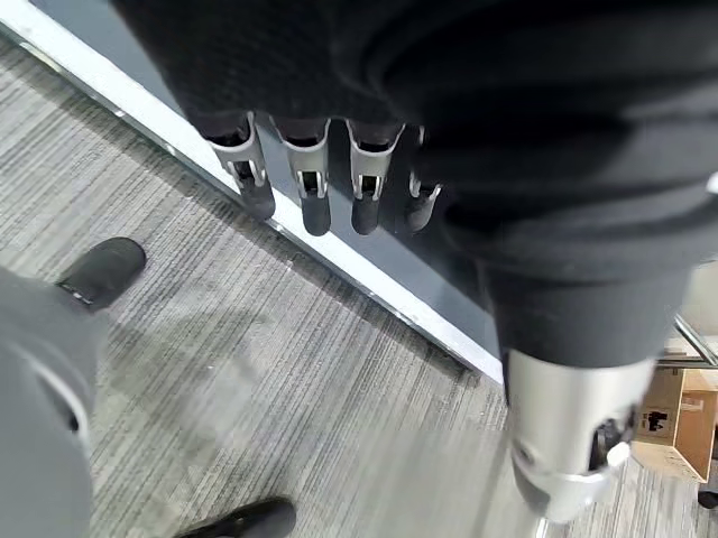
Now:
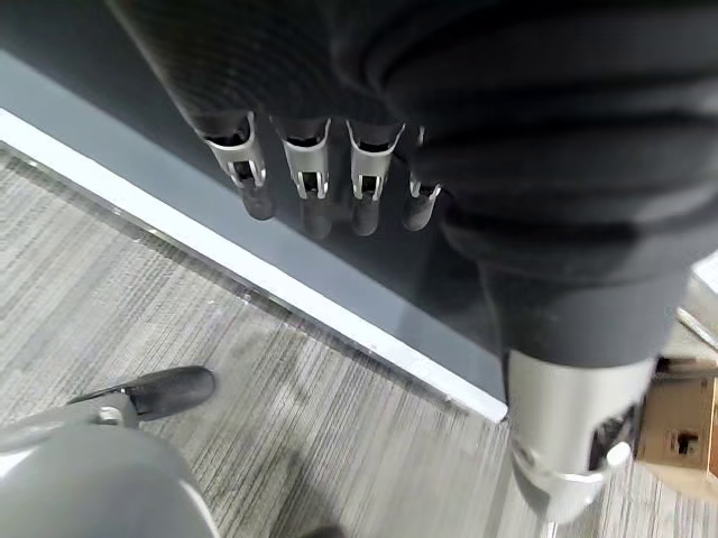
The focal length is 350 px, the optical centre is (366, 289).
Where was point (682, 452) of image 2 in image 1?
[652, 429]
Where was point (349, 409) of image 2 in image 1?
[376, 375]
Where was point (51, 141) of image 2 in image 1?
[130, 88]
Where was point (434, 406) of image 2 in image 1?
[449, 377]
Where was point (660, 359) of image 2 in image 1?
hidden
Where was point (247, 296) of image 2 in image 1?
[290, 262]
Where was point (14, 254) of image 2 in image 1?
[66, 200]
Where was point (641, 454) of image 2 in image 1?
hidden
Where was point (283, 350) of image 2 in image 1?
[320, 316]
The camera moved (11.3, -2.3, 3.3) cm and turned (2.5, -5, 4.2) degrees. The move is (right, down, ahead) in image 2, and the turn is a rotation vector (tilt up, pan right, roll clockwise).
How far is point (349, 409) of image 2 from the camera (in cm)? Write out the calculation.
In image 1: (376, 375)
Lens distortion: small
Corrected for the turn = (376, 375) rotated by (-2.5, 5, -4.2) degrees = (414, 390)
Parallax in x = 414 - 349 = 65 px
Pixels from centre = 414 - 366 = 48 px
Depth = (focal length * move right - pixels from centre * move ahead) / parallax = (350 * 11.3 - 48 * 3.3) / 65 = (3955 - 158.4) / 65 = 3796.6 / 65 = 58.4 cm
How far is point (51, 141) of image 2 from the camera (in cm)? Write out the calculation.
In image 1: (130, 88)
Lens distortion: small
Corrected for the turn = (130, 88) rotated by (-2.5, 5, -4.2) degrees = (164, 133)
Parallax in x = 164 - 51 = 113 px
Pixels from centre = 164 - 366 = -202 px
Depth = (focal length * move right - pixels from centre * move ahead) / parallax = (350 * 11.3 - (-202) * 3.3) / 113 = (3955 - (-666.6)) / 113 = 4621.6 / 113 = 40.9 cm
